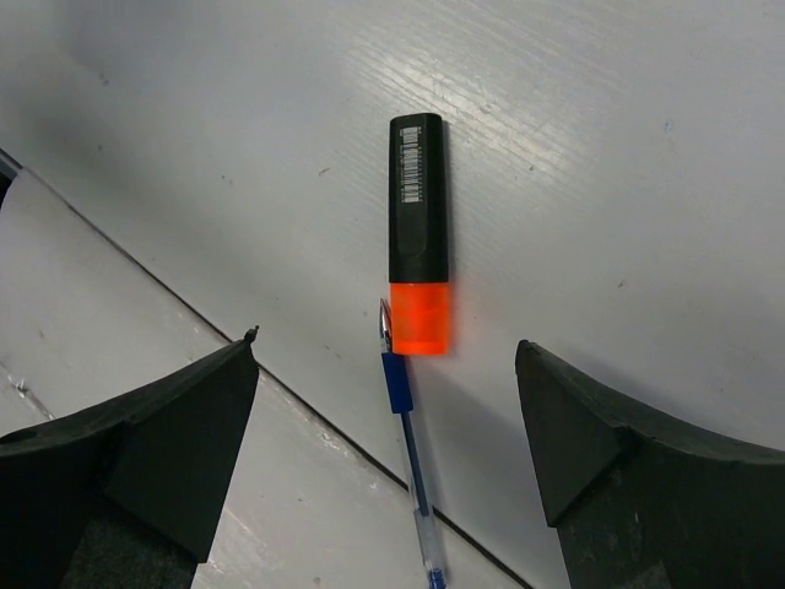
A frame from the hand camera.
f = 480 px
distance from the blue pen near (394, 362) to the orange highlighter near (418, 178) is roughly 8 cm
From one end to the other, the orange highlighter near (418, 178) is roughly 10 cm.
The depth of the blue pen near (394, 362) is 23 cm.
